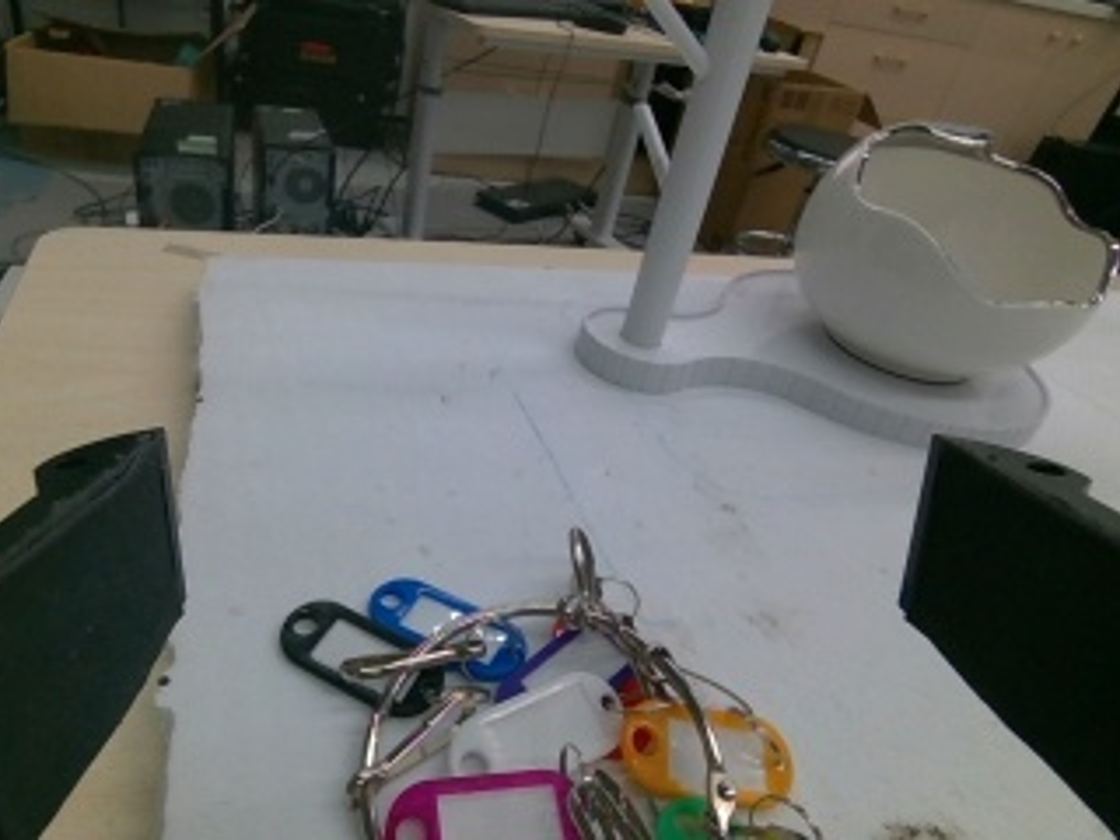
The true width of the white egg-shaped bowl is 12.6 centimetres.
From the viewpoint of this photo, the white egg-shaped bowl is 31.8 centimetres away.
